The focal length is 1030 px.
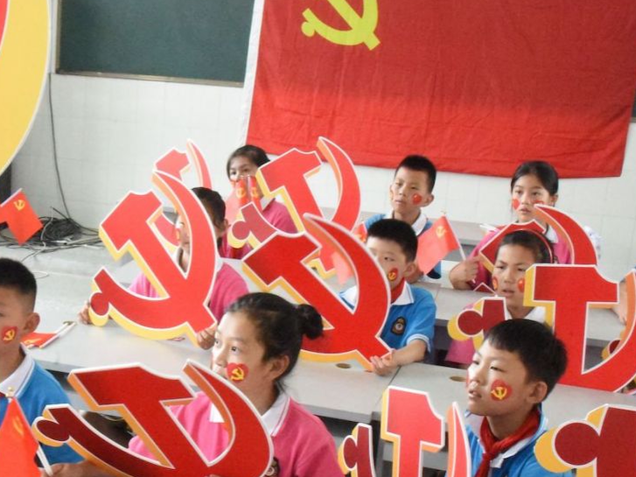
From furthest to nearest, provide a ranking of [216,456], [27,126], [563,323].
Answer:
[563,323] > [216,456] > [27,126]

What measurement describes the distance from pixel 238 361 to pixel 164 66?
4.69 metres

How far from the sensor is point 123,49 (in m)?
6.61

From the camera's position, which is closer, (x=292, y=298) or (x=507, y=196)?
(x=292, y=298)

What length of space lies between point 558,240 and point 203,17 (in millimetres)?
3427

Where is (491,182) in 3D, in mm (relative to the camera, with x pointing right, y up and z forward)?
(1010, 330, 6446)

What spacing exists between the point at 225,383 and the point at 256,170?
8.06 feet

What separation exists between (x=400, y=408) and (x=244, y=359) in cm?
35

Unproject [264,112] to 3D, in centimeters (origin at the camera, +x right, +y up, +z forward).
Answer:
(-34, 79, 655)

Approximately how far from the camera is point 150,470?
198 cm

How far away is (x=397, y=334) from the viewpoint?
11.6 ft

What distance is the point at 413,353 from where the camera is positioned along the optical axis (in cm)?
318

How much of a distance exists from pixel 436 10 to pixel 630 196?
1556 mm

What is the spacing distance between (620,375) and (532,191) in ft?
5.89

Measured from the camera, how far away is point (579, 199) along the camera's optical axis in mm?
6410

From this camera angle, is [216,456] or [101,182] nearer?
[216,456]

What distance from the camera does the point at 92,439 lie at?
197 cm

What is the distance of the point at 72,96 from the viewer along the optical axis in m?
6.75

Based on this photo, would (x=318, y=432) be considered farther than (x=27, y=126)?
Yes

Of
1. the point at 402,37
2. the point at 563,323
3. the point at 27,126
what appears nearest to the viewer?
the point at 27,126

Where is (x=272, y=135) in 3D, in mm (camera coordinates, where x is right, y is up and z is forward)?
(-295, 648, 6561)

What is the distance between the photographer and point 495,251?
412cm

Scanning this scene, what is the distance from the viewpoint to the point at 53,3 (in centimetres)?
655
